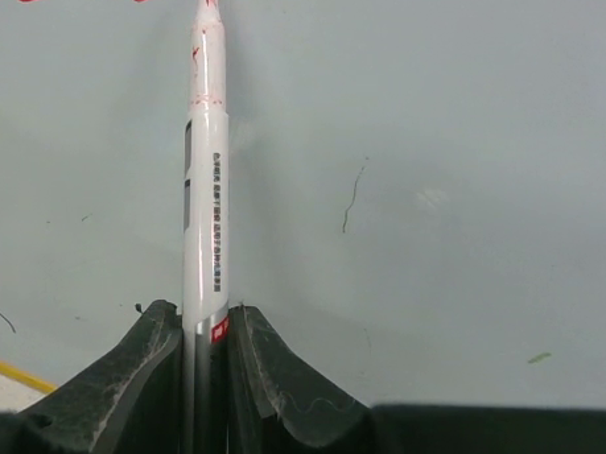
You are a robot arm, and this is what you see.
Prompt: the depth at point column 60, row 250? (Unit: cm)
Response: Somewhere near 19.8 cm.

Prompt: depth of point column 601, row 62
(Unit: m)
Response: I'd say 0.142 m.

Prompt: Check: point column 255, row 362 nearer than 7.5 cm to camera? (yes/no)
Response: no

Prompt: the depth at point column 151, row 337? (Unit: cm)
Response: Estimated at 10.9 cm.

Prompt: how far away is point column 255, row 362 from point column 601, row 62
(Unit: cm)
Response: Approximately 10.6 cm.

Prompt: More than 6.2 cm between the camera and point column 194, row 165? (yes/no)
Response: yes

